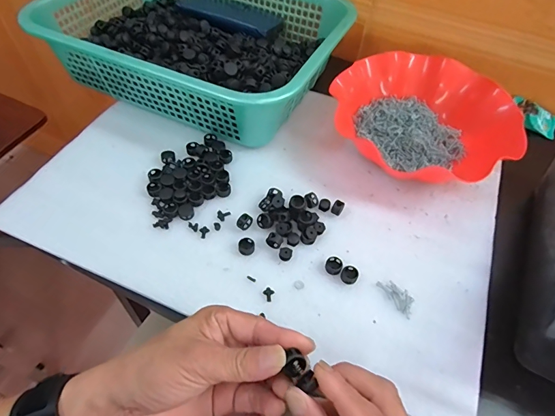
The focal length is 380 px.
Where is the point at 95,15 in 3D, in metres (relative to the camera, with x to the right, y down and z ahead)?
(-0.279, -0.295, 0.588)

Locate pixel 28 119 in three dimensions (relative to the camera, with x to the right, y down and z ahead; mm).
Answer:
(-534, -190, 824)

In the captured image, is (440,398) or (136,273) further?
(136,273)

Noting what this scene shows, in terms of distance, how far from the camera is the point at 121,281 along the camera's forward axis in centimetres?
38.4

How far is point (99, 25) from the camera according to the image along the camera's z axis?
1.879ft

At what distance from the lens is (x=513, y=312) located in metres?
0.40

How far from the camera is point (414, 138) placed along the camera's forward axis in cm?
50.2

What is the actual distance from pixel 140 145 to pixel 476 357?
17.28 inches

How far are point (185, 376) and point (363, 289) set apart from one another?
204 mm

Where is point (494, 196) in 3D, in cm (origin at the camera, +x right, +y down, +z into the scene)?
(27.1, -1.5, 47.9)

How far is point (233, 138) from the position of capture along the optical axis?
1.621 feet

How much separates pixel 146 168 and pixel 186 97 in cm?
9.8

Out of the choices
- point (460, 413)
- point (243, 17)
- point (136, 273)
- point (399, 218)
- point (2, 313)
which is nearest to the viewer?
point (460, 413)

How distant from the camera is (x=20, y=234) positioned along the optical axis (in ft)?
1.36

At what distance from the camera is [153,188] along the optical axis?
0.45m

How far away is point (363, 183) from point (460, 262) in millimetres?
142

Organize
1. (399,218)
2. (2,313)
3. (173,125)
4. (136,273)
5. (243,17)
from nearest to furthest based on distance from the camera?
(136,273) → (399,218) → (173,125) → (243,17) → (2,313)

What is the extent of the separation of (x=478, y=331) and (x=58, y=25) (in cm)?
65.7

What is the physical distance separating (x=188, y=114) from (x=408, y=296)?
34.4cm

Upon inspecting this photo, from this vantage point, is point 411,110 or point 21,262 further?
point 21,262

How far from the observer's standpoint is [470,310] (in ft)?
1.25

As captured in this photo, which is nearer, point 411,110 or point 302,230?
point 302,230

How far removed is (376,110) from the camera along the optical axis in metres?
0.53
